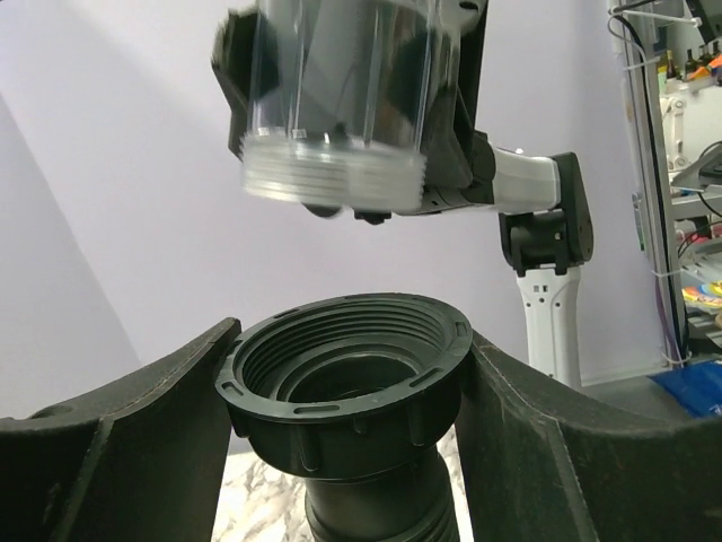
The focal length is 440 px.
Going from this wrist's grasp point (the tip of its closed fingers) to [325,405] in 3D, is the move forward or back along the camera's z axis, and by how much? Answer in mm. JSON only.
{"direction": "back", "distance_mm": 56}

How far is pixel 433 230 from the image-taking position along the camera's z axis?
2.563 feet

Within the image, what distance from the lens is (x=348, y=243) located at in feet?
2.656

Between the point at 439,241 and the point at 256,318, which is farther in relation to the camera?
the point at 256,318

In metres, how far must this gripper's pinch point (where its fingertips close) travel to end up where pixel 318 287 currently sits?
0.704

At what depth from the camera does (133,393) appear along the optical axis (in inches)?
3.42

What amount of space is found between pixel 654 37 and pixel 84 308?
1.069m

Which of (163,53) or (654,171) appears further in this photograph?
(163,53)

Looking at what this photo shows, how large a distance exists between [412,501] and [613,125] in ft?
2.458

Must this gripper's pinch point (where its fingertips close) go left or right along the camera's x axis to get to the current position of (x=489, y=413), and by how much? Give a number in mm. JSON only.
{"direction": "right", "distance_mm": 36}

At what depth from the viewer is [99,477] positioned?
0.069 metres

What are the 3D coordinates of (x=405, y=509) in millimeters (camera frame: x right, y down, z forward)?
(11, 60, 112)

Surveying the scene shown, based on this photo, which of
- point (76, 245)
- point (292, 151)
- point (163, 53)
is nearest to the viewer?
point (292, 151)

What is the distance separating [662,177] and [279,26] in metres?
0.752

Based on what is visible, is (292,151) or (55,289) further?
(55,289)

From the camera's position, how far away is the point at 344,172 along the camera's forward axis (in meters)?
0.109

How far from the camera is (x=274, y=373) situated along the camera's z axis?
130mm

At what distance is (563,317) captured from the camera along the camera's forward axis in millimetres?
504

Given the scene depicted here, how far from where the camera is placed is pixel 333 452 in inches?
3.72

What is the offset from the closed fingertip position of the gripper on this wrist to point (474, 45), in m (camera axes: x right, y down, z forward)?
(0.052, -0.115, 0.033)

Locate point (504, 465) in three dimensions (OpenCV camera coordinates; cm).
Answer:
(3.0, 4.0, 9.2)

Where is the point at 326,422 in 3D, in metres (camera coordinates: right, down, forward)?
(-0.008, 0.030, 0.090)

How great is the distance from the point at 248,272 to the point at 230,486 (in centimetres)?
41.8

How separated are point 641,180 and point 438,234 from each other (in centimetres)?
33.0

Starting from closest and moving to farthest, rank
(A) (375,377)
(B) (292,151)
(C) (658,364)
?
(B) (292,151) → (A) (375,377) → (C) (658,364)

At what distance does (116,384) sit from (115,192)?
87.3 centimetres

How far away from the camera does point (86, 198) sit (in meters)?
0.847
